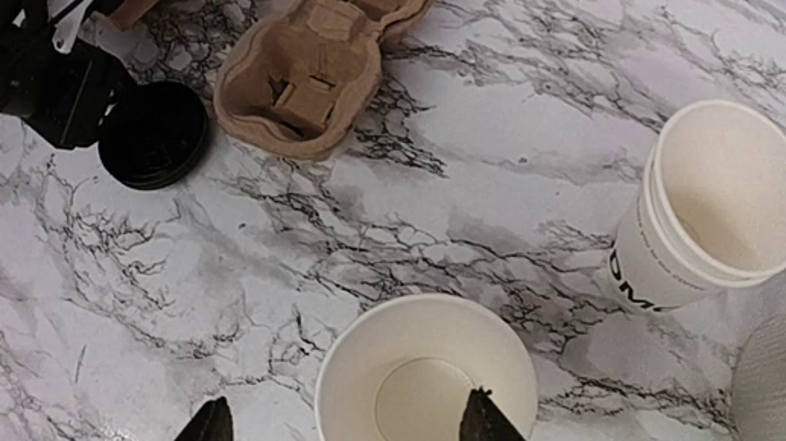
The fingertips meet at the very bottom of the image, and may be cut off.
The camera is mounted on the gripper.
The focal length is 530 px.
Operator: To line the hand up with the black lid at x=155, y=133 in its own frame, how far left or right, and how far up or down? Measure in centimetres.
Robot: Move 14.3 centimetres to the left and 6.5 centimetres down.
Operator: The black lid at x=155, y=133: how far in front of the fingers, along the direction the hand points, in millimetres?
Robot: Roughly 300 millimetres.
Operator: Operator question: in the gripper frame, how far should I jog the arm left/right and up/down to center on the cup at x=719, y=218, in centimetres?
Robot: To line the gripper up with the cup at x=719, y=218 in its own frame, it should move 21.2 centimetres to the right and 4.6 centimetres down.
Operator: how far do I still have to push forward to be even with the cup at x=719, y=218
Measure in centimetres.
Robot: 13.8 centimetres more.
